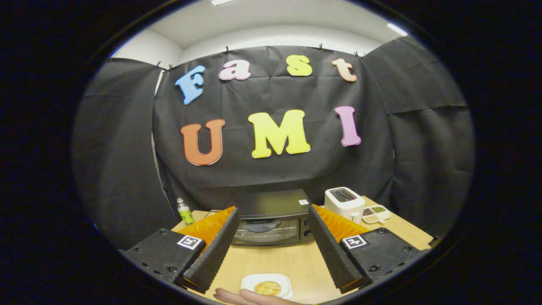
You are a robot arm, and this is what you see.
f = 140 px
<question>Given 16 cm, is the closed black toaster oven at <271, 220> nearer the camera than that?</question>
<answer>no</answer>
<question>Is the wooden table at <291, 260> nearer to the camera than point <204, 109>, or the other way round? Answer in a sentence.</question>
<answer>Depth-wise, of point <204, 109> and the wooden table at <291, 260>, the nearer is the wooden table at <291, 260>.</answer>
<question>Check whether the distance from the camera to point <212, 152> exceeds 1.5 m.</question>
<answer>no</answer>
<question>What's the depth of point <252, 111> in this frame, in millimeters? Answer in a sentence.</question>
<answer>The depth of point <252, 111> is 798 mm.</answer>
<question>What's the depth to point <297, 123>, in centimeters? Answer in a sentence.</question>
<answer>Along the camera's viewing axis, point <297, 123> is 80.8 cm out.</answer>
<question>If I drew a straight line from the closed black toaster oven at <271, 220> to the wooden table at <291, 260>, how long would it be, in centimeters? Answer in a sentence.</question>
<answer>From the closed black toaster oven at <271, 220> to the wooden table at <291, 260> it is 19.8 cm.</answer>
